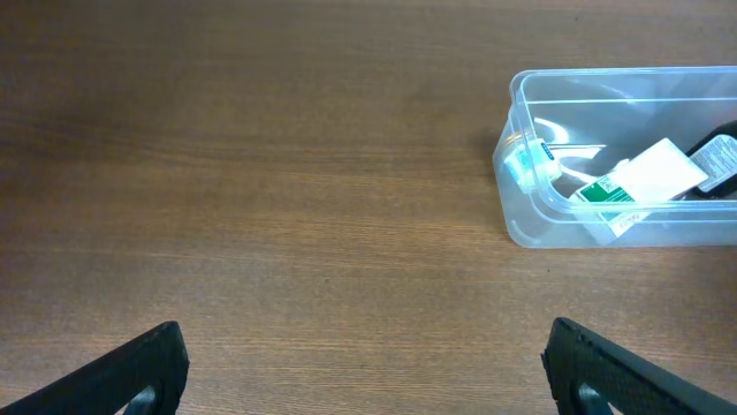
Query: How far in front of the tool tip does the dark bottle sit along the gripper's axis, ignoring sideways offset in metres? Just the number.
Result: 0.255
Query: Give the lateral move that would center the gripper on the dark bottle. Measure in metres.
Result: 0.312 to the right
